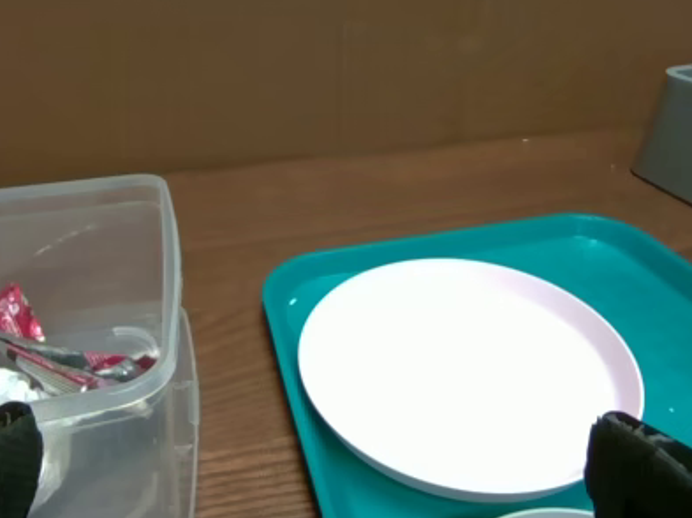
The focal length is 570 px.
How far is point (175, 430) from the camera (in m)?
0.29
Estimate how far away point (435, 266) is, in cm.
40.0
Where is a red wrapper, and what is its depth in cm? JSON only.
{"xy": [4, 316], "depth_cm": 32.7}
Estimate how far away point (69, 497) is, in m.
0.23
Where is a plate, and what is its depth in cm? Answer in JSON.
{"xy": [465, 369], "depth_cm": 33.7}
